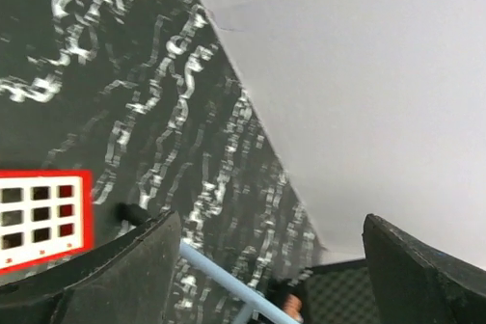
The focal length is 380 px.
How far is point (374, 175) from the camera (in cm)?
76.5
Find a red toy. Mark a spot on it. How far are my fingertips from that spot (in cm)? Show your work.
Where the fingertips would meet: pixel (270, 223), depth ~ 14.9 cm
Red toy: pixel (33, 215), depth ~ 25.0 cm
Ahead = object depth - fingertip depth = 25.0 - 14.9 = 10.1 cm
Right of the fingertips ~ -16.0 cm
Down from the fingertips ~ 0.7 cm
Distance = sqrt(ahead**2 + right**2 + down**2) = sqrt(10.1**2 + (-16.0)**2 + 0.7**2) = 18.9 cm
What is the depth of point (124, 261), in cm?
9.4
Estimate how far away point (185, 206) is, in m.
0.477
